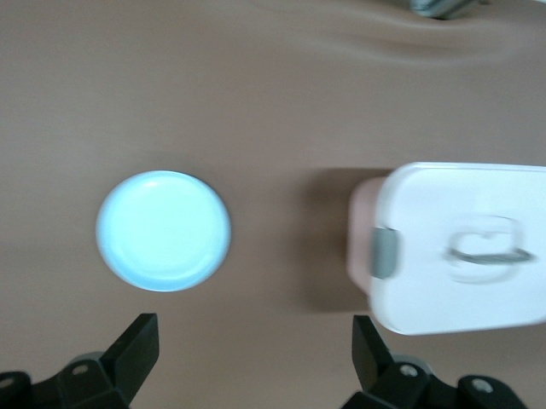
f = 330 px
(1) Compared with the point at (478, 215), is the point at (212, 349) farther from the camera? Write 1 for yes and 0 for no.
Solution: 1
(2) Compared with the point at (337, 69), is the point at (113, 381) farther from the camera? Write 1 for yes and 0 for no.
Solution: 0
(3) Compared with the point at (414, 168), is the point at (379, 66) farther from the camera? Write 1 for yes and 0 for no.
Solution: 1
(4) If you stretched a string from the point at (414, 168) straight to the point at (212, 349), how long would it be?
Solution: Around 42.4 cm, point to point.
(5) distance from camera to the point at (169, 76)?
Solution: Its depth is about 48.7 cm.
